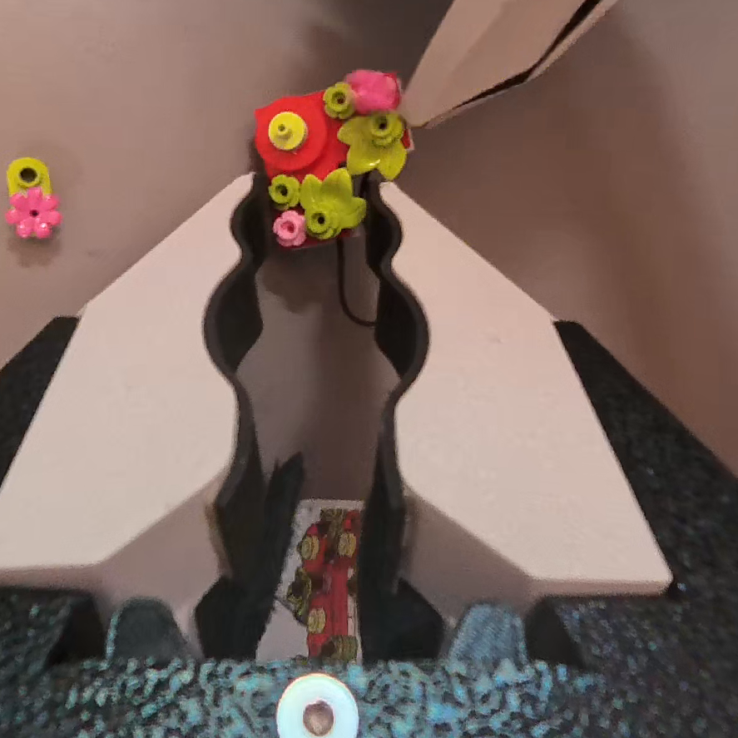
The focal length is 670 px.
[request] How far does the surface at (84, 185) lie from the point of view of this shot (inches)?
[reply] 5.2 in
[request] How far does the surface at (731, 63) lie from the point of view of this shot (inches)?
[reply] 8.6 in
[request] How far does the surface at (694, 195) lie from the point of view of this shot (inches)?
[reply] 8.4 in
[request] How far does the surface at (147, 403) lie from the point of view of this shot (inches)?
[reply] 3.2 in
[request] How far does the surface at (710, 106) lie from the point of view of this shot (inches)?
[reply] 8.5 in
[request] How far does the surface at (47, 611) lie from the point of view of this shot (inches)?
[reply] 2.5 in
